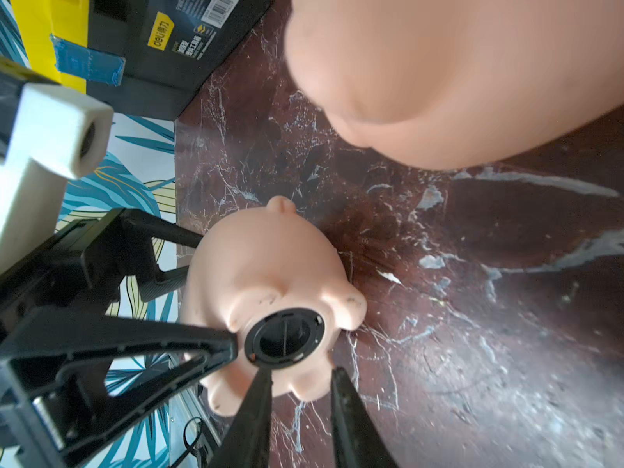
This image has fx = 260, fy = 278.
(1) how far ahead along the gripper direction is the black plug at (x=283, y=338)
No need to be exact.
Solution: 0.04 meters
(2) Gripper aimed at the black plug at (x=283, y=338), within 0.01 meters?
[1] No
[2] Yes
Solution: 1
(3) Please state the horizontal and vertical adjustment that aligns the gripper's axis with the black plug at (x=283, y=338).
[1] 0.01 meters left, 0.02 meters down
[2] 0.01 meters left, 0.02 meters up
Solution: 1
